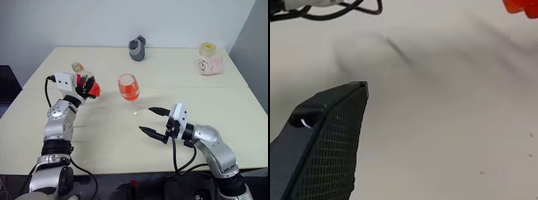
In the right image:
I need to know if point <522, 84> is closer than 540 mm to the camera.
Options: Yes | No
Yes
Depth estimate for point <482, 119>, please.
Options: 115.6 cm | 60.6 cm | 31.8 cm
31.8 cm
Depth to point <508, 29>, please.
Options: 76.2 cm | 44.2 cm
44.2 cm
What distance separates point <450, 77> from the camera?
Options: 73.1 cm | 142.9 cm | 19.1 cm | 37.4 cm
37.4 cm
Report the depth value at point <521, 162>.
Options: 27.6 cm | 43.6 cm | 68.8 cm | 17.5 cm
27.6 cm
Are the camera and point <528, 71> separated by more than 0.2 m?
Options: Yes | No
Yes
